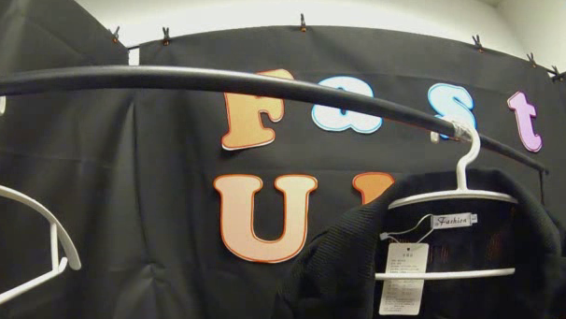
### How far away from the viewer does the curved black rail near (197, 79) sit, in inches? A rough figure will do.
8 in

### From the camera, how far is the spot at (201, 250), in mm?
1016 mm

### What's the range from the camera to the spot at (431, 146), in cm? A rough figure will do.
99 cm

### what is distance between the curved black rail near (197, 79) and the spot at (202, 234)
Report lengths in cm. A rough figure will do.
93 cm

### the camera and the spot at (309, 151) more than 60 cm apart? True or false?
true

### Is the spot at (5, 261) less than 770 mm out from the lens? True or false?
true

